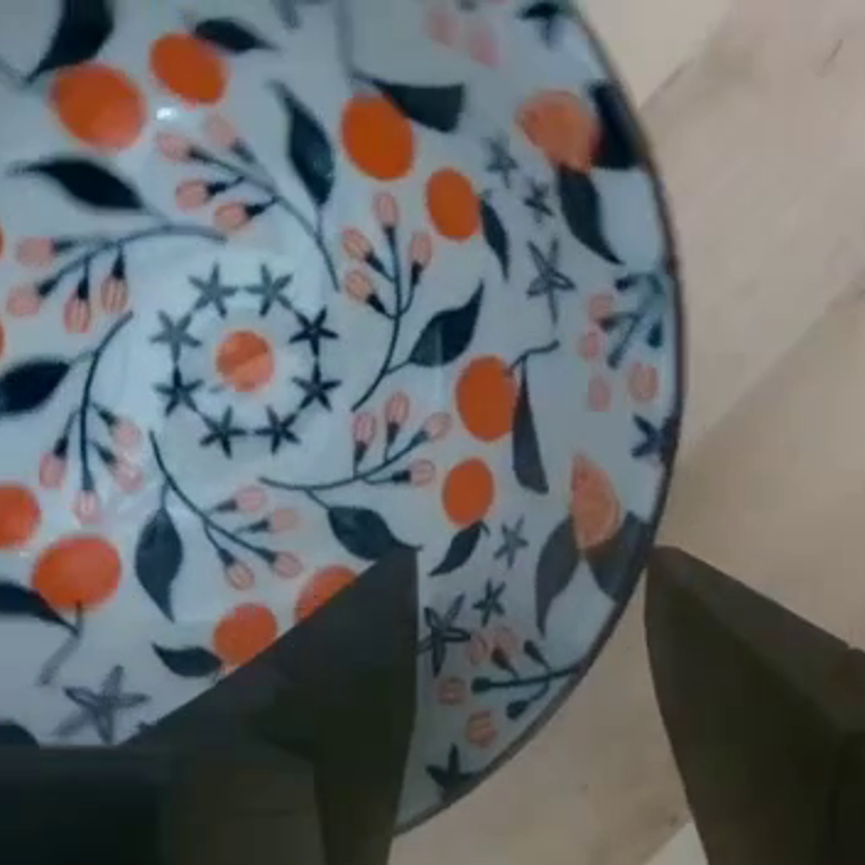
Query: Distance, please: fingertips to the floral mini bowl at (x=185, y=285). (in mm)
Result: 71 mm away.
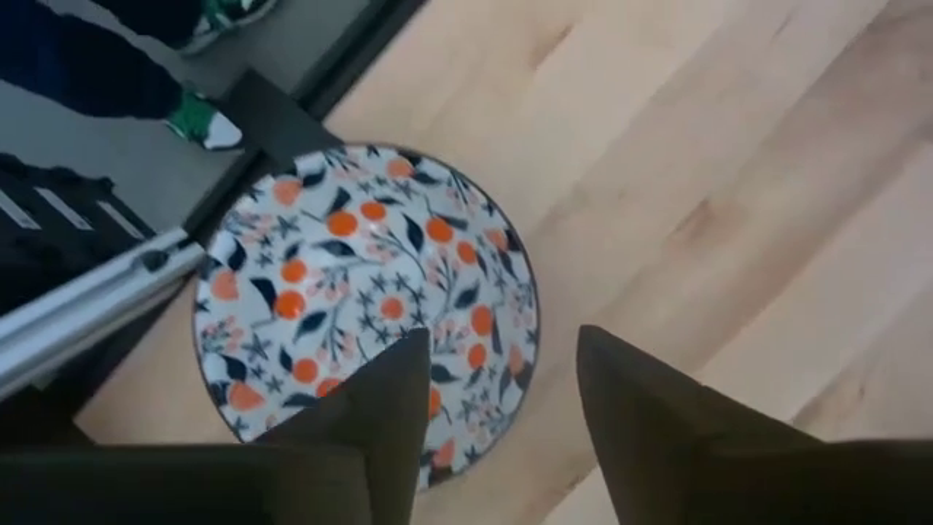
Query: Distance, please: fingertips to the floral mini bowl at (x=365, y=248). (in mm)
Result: 104 mm away.
